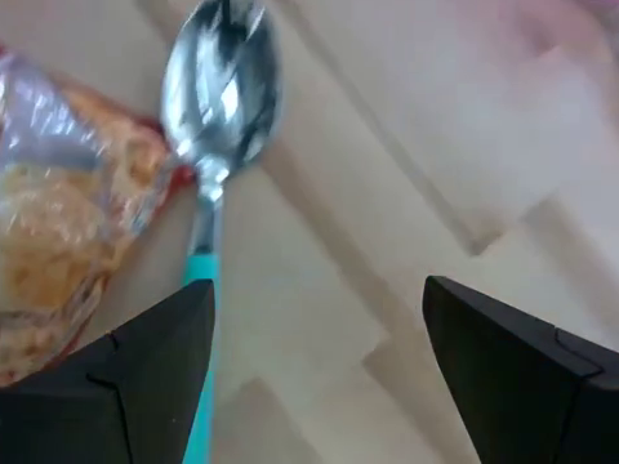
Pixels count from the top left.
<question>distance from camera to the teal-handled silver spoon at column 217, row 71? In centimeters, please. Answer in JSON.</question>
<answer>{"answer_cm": 13}</answer>
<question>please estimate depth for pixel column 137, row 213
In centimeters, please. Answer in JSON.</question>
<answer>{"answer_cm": 12}</answer>
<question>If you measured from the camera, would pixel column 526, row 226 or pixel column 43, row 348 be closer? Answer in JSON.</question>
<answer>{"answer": "pixel column 43, row 348"}</answer>
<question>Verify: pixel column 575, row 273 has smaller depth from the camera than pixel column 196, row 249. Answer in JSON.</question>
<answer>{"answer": false}</answer>
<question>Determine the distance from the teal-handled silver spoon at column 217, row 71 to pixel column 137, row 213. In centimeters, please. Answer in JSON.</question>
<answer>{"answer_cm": 5}</answer>
